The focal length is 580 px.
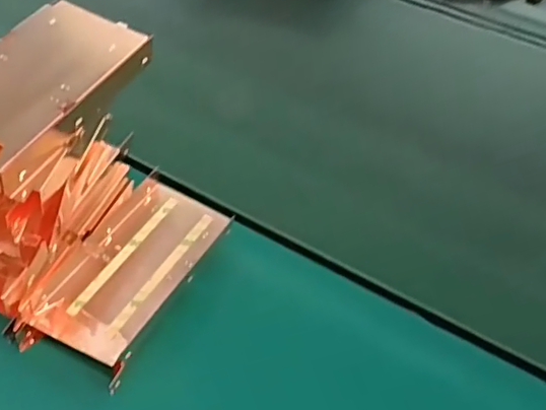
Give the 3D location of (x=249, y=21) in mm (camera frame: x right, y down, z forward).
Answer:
(-42, -230, 801)

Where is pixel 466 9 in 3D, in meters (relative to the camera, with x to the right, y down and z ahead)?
(0.206, -0.219, 0.792)

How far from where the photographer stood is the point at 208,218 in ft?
1.649

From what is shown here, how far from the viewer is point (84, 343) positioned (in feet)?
1.321

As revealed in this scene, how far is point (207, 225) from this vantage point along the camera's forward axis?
49.6cm

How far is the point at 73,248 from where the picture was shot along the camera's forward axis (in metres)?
0.443

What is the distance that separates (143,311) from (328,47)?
0.482 m

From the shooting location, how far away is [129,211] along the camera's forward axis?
1.616ft

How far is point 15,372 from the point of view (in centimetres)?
39.8

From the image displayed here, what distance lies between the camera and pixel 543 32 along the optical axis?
0.758 metres

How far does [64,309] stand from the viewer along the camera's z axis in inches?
16.39

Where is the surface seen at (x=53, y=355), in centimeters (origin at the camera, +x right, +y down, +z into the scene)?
(-16.8, 11.5, 41.1)

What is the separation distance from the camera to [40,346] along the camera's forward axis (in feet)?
1.349
